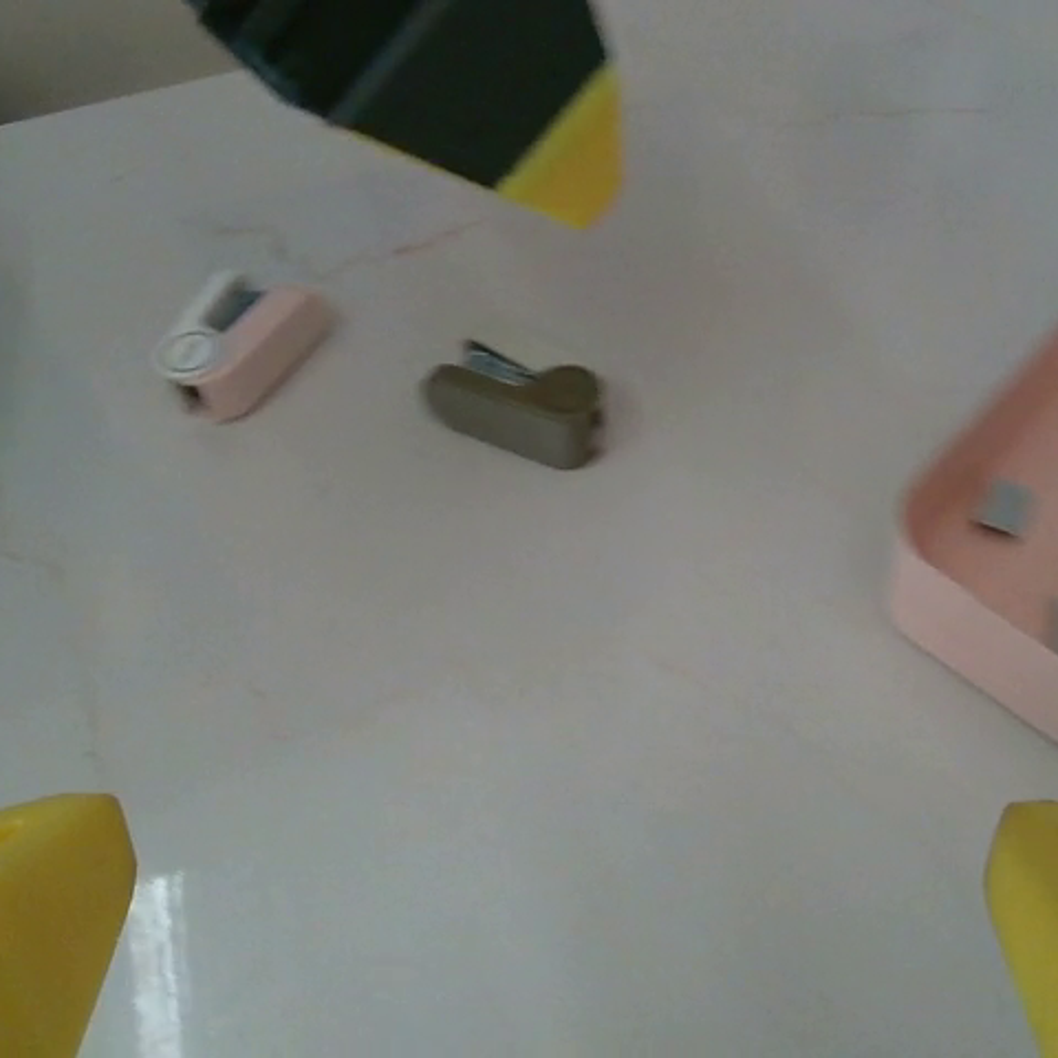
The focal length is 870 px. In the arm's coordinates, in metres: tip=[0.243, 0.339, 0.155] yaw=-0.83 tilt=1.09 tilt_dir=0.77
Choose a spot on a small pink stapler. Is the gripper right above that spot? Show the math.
Small pink stapler: pixel (245, 351)
Going straight down, the gripper lands at: (584, 1007)
Offset right in the image: about -0.123 m
Offset up in the image: about 0.211 m
Image right, in the arm's axes = (cos(yaw), sin(yaw)) = (cos(-0.83), sin(-0.83)) = (0.675, -0.738)
Image up, in the arm's axes = (-sin(yaw), cos(yaw)) = (0.738, 0.675)
Move = offset right * image right + offset up * image up = -0.123 * (0.675, -0.738) + 0.211 * (0.738, 0.675) = (0.073, 0.233) m
Goal = tip + move = (0.243, 0.339) + (0.073, 0.233) = (0.316, 0.572) m
Distance to move = sqrt(0.073^2 + 0.233^2) = 0.244 m
Lined up (within 0.02 m)? 0.244 >= 0.02, so no
